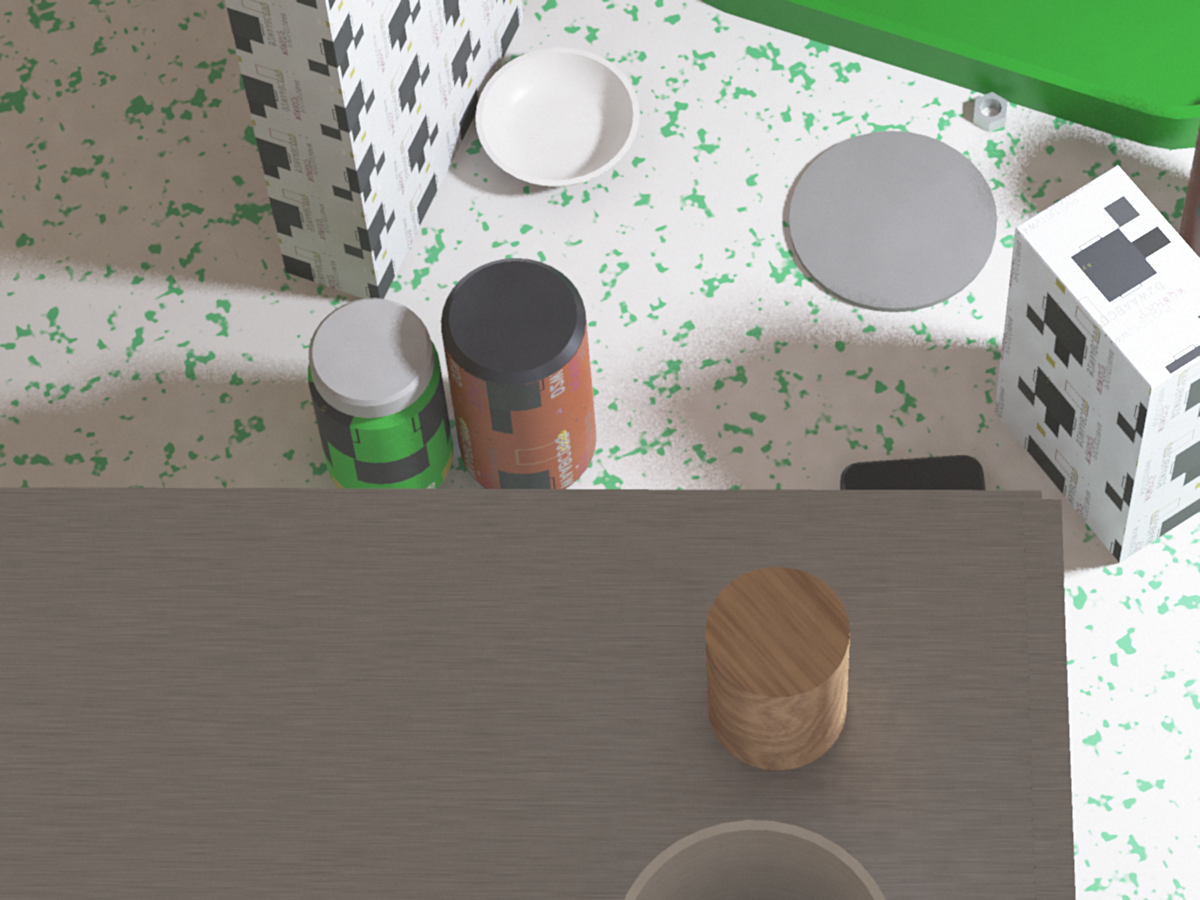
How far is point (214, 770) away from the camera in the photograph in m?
1.21

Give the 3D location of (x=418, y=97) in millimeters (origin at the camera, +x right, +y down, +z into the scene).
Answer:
(-86, -168, 1798)

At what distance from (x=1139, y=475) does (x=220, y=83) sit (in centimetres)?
52.6

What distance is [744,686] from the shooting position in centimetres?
115.6

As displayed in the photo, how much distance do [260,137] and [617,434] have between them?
8.82 inches

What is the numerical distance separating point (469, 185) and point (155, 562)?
26.08 inches

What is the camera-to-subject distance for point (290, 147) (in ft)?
5.74

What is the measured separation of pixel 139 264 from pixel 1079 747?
0.52 m

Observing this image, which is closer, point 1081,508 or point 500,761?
point 500,761

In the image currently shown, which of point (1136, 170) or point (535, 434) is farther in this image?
point (1136, 170)

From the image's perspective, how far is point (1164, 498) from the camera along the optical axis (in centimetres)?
173.8

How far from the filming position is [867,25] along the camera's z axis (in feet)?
6.18

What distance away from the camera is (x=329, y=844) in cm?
119.9

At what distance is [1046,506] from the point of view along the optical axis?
4.080 feet

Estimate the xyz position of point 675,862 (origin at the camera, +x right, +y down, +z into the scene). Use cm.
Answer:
(2.2, 12.1, 110.6)

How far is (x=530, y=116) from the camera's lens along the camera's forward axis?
1896mm
